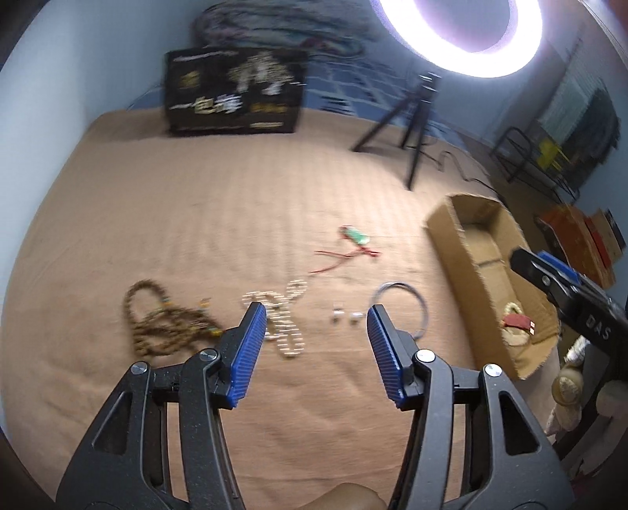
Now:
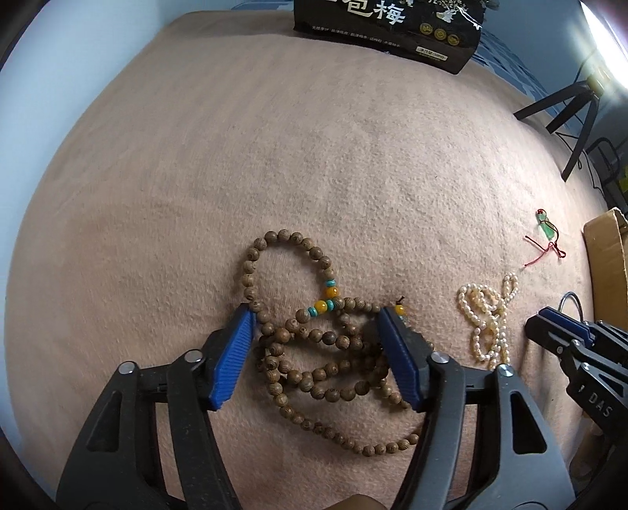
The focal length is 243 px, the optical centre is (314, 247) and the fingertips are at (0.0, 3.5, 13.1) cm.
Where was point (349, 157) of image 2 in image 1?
[181, 231]
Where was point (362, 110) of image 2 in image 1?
[195, 197]
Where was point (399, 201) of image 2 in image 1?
[205, 252]
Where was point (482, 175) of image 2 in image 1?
[279, 217]
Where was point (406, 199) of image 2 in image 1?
[210, 249]
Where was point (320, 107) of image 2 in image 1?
[171, 202]
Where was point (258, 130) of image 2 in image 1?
[137, 224]
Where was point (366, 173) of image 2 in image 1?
[189, 239]
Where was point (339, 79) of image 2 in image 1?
[187, 176]
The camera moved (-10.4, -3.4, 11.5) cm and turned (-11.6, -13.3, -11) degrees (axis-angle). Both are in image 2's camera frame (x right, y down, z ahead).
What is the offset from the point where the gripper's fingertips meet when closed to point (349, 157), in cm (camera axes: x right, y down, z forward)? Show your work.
In image 1: (181, 231)
Lens distortion: too large to triangulate
Depth ~ 14.8 cm
Right of the camera ~ 2.2 cm
Down from the camera ~ -5.8 cm
Offset = (right, down, depth) - fingertips = (2.2, -5.8, 14.8) - (0.0, 3.5, 13.1) = (2.2, -9.3, 1.7) cm
Between the fingers? no
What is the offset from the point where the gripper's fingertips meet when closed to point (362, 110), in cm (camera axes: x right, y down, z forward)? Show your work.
In image 1: (195, 197)
Lens distortion: too large to triangulate
Depth ~ 16.7 cm
Right of the camera ~ 3.7 cm
Down from the camera ~ -10.8 cm
Offset = (right, down, depth) - fingertips = (3.7, -10.8, 16.7) - (0.0, 3.5, 13.1) = (3.7, -14.3, 3.6) cm
Between the fingers? no
